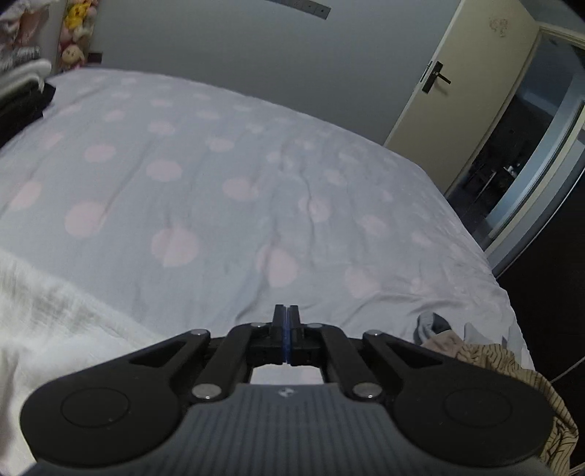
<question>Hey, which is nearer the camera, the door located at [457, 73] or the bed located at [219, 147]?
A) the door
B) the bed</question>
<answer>B) the bed</answer>
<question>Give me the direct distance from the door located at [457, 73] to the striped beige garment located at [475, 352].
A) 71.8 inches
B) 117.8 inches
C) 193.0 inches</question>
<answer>A) 71.8 inches</answer>
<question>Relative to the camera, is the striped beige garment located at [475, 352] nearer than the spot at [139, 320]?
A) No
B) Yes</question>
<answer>A) No</answer>
